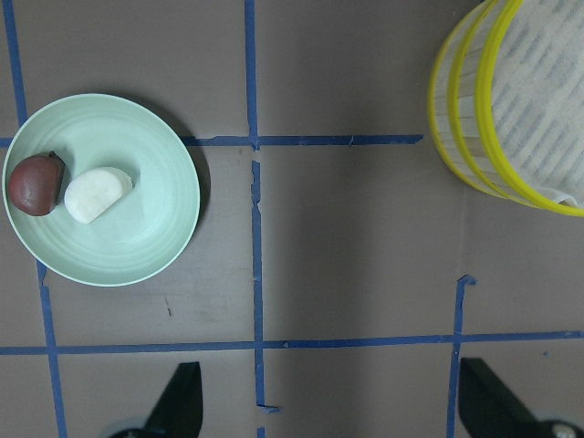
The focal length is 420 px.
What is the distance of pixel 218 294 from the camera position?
49.1cm

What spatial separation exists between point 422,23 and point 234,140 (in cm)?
23.5

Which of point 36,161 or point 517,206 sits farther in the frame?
point 517,206

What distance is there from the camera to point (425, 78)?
1.494 ft

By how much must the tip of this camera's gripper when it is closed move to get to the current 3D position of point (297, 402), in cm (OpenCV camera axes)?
(-1.1, 17.1, 36.3)

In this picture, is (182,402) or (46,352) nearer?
(182,402)

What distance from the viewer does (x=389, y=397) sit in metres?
0.528

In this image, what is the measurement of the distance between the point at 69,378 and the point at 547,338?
585 millimetres

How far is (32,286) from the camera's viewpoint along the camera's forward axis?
1.572 ft

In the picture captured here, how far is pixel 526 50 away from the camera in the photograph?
365 millimetres

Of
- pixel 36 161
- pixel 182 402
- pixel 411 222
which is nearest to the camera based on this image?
pixel 182 402

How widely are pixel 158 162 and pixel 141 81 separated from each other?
0.281 feet

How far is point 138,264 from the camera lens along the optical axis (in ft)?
1.542

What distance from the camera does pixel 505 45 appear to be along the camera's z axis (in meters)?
0.358

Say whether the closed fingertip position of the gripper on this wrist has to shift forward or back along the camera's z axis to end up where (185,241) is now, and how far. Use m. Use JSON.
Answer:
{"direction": "forward", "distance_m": 0.292}

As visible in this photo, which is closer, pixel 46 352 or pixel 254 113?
pixel 254 113

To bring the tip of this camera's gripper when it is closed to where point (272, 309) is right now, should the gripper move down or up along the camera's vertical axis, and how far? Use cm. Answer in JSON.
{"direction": "down", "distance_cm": 5.0}

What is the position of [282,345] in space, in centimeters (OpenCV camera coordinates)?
(-1.6, 15.3, 50.7)

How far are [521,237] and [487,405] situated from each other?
0.427 metres

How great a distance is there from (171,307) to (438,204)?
331 millimetres

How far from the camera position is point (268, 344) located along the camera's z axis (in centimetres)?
50.6

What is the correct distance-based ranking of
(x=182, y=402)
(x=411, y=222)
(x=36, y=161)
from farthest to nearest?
(x=411, y=222) → (x=36, y=161) → (x=182, y=402)

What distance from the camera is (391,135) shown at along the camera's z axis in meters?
0.465

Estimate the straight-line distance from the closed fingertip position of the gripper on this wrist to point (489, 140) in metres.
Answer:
0.269

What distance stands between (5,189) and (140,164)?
137 millimetres

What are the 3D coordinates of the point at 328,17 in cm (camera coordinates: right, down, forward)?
(3.3, -20.9, 43.9)

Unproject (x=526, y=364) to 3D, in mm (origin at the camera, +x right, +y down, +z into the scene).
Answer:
(290, 184, 529)
